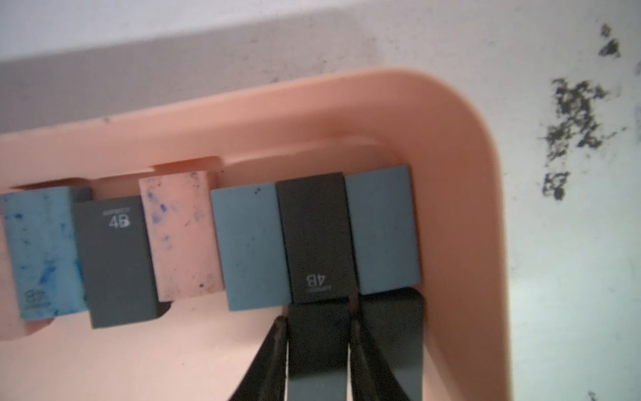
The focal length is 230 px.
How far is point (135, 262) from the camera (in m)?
0.083
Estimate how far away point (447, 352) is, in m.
0.083
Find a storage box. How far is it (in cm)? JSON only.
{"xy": [478, 166], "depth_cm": 5.7}
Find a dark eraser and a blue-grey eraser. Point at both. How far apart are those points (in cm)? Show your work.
Dark eraser: pixel (317, 351), depth: about 8.8 cm
Blue-grey eraser: pixel (247, 243), depth: about 8.4 cm
Difference in the image plane: about 4.8 cm
Depth difference = 8.8 - 8.4 = 0.4 cm
Total distance = sqrt(difference in the image plane^2 + depth difference^2) = sqrt(4.8^2 + 0.4^2) = 4.8 cm
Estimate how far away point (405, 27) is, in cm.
8.9
